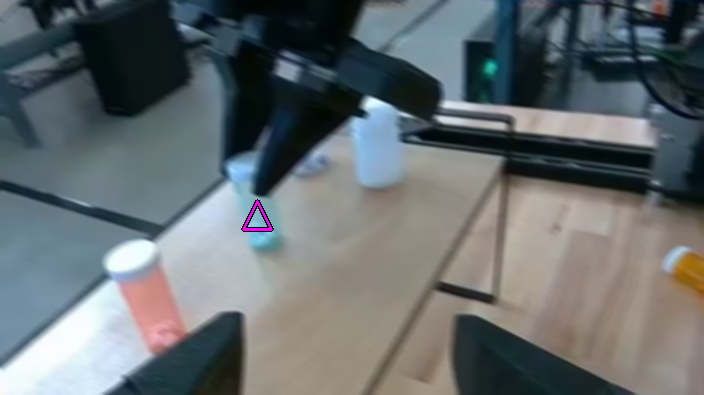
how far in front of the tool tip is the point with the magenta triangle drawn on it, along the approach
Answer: Approximately 9.9 in
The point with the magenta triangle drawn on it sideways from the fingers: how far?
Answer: Left: 1.8 in
